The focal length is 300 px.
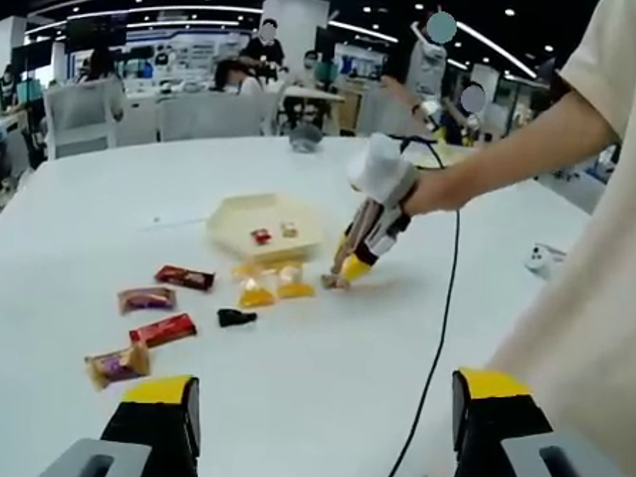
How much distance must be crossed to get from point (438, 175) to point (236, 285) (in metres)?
0.318

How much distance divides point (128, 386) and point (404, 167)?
0.407 metres

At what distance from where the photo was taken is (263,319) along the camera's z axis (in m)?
0.380

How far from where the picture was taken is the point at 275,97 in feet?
7.451

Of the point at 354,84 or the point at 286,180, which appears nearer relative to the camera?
the point at 286,180

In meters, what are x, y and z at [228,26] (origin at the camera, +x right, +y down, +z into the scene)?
(-1.800, -4.238, 4.764)

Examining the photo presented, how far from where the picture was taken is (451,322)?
418 mm

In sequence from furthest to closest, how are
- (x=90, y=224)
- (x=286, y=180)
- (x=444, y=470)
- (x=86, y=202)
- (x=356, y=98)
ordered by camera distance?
(x=356, y=98), (x=286, y=180), (x=86, y=202), (x=90, y=224), (x=444, y=470)

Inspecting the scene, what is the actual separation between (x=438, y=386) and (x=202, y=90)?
2.822 metres

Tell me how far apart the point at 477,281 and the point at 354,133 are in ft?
14.774

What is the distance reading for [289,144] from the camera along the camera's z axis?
1.092 meters

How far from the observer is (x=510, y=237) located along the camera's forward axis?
70.5cm

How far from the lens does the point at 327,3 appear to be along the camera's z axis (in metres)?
4.451

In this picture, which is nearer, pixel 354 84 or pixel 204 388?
pixel 204 388

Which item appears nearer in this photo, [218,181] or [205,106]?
[218,181]

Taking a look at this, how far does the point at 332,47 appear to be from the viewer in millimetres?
3498

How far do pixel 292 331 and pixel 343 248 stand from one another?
14.4cm

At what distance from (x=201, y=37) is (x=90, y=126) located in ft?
15.813

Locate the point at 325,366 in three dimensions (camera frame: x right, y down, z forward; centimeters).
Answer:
(0.8, 15.0, 33.2)

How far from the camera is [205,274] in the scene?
417 mm

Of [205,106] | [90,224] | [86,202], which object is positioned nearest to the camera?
[90,224]

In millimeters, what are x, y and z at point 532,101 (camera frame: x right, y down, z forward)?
(1541, -977, 1595)

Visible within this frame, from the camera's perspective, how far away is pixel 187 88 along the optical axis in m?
2.393
